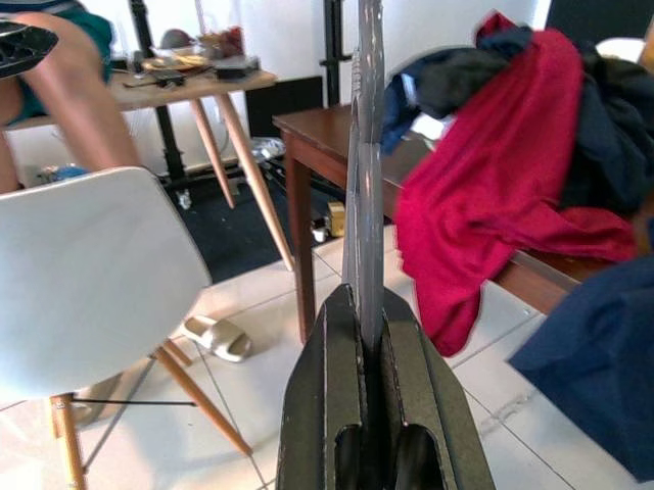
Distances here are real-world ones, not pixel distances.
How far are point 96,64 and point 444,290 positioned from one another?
2.948 ft

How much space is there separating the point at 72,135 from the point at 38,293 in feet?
1.592

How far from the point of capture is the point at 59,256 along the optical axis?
0.553 metres

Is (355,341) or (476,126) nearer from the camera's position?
(355,341)

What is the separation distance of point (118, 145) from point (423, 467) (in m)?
1.027

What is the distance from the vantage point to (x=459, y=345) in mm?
540

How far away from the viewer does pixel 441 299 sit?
50.8cm

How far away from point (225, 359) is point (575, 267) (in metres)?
1.019

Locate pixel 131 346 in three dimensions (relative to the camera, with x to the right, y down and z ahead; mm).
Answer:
(-342, 189, 703)

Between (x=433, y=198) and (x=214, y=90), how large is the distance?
925 mm

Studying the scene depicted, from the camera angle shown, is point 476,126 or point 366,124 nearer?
point 366,124

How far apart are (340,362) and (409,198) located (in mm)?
473

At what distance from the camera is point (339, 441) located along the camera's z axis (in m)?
0.064

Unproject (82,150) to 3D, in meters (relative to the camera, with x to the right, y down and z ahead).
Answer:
(-0.551, -0.193, 0.907)

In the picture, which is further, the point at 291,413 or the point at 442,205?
the point at 442,205

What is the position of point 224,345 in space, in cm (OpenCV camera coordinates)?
(-30.7, 31.7, 119.6)

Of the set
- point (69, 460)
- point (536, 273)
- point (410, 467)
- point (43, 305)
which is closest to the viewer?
point (410, 467)

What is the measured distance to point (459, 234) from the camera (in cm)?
47.1

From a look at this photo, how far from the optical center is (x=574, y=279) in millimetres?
379

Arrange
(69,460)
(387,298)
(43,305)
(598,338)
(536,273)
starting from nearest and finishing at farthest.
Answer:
1. (387,298)
2. (598,338)
3. (536,273)
4. (43,305)
5. (69,460)

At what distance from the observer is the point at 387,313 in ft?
0.271

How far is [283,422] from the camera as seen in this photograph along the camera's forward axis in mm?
67

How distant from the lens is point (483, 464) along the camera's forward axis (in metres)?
0.061
